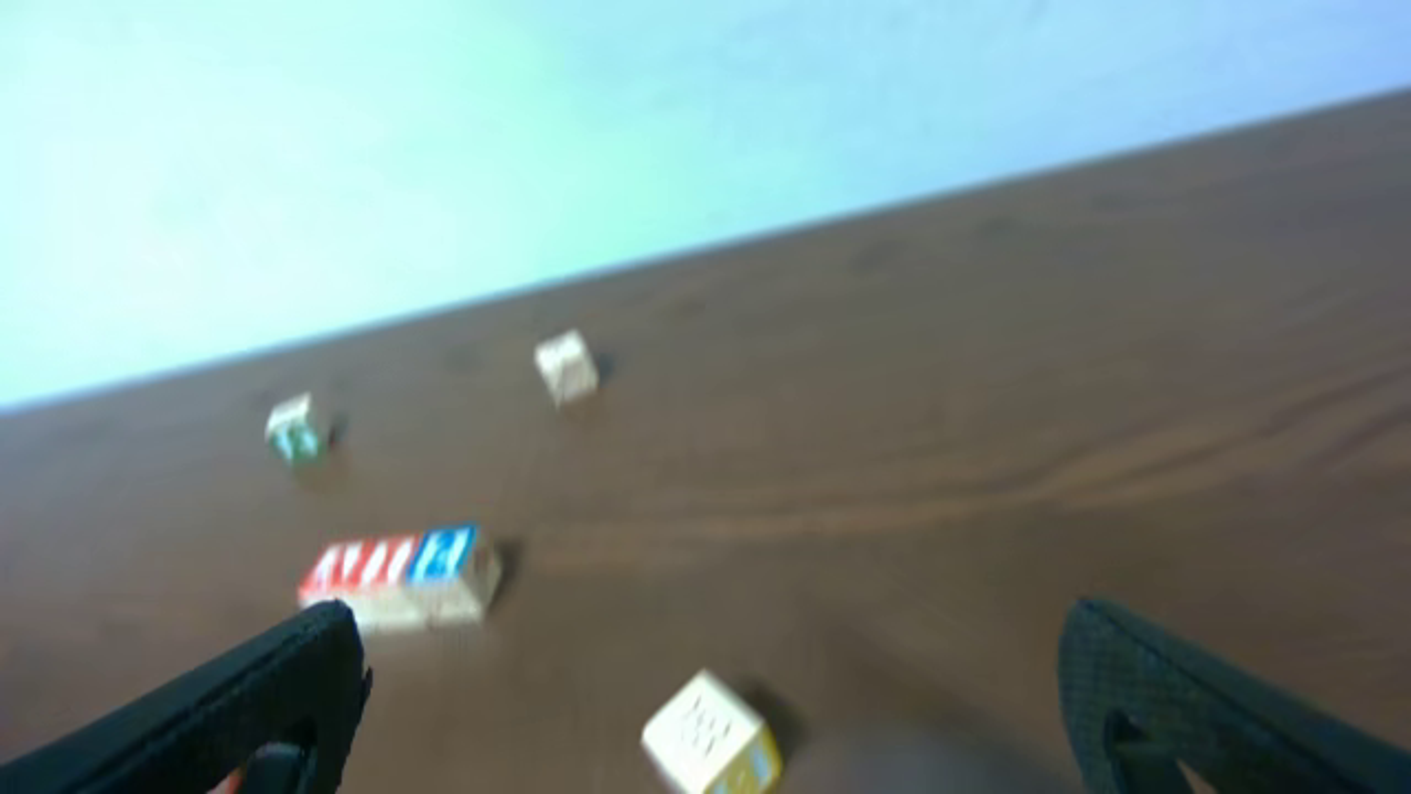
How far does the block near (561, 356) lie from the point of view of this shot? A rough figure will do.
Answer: 0.46 metres.
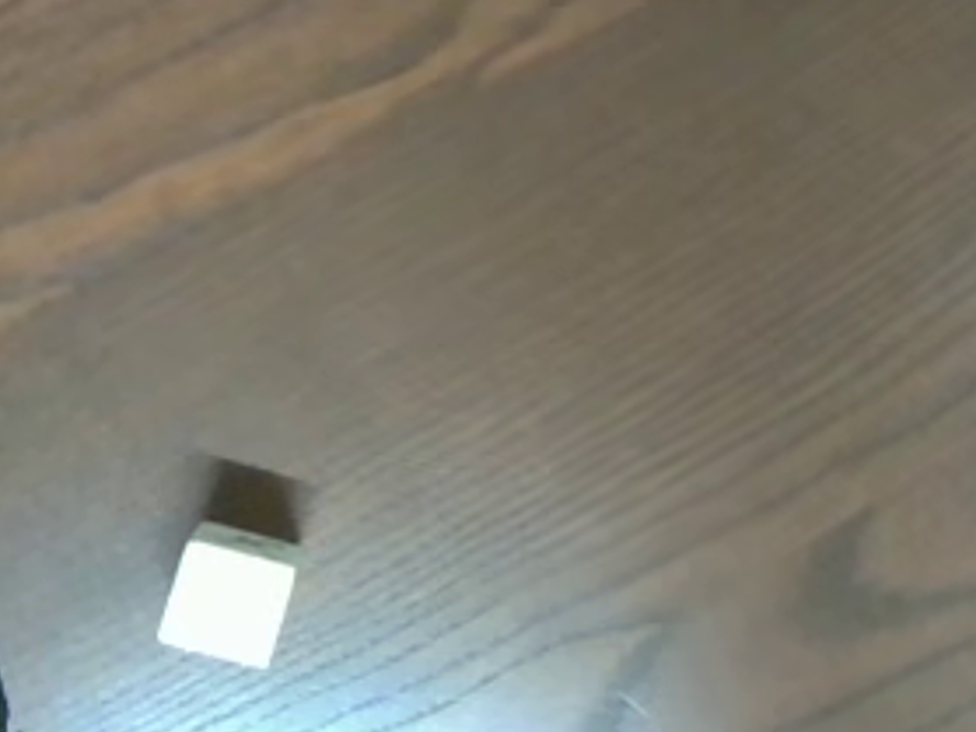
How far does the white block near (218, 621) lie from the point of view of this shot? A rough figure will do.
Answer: 0.31 metres.
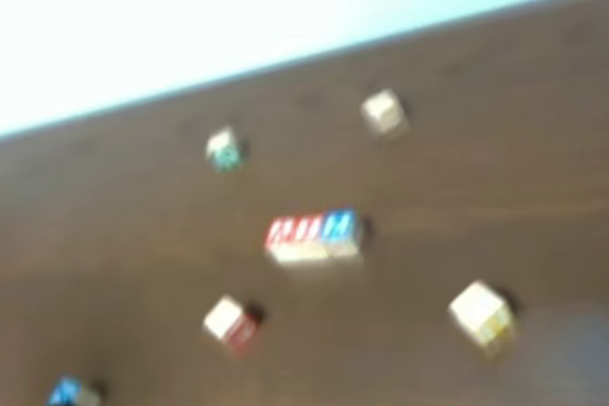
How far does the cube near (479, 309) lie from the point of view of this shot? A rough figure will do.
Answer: 0.42 metres.
